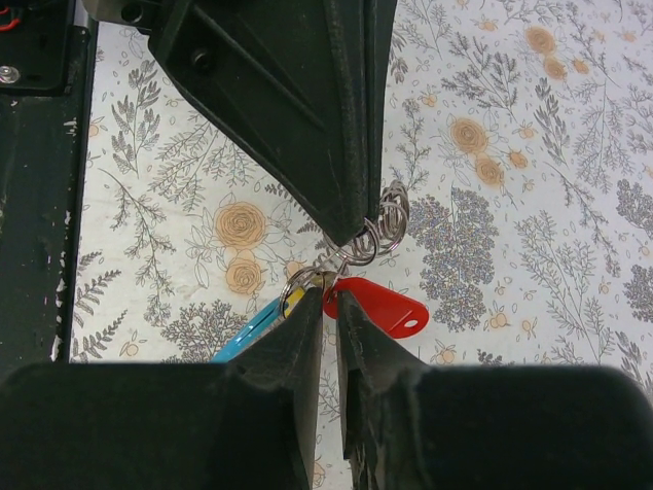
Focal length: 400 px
Where along the depth axis is the point at (182,299), counting from the camera? [cm] Number only.
28.6
Where along the depth axis is the point at (327,26), counting from the camera? [cm] Number only.
10.3
Where along the depth axis is the point at (439,459), counting from the camera? [cm] Number only.
2.9
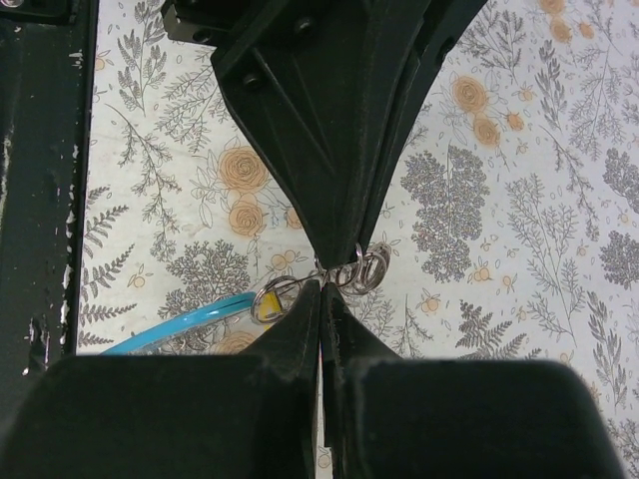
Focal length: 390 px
Where along the depth axis is the point at (153,56), counting from the camera? [cm] Number only.
31.0
Where along the depth axis is the point at (543,150), counting from the camera? [cm] Number only.
39.2
Where along the depth axis is the point at (406,105), counting from the camera? [cm] Number only.
12.4
